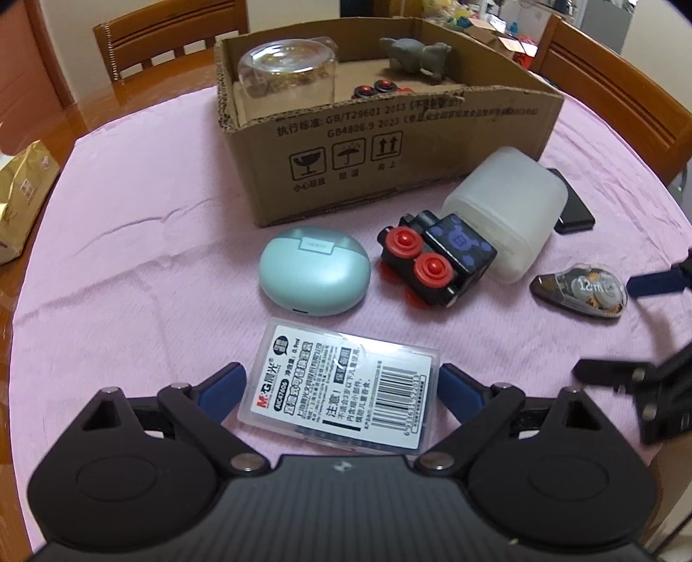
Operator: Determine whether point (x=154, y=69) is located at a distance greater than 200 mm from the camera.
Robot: Yes.
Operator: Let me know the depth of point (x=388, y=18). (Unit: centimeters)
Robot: 28.7 cm.
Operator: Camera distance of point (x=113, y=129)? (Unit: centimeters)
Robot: 28.4 cm.
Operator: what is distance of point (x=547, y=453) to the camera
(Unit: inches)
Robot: 2.0 in.
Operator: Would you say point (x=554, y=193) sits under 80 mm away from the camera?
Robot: No.
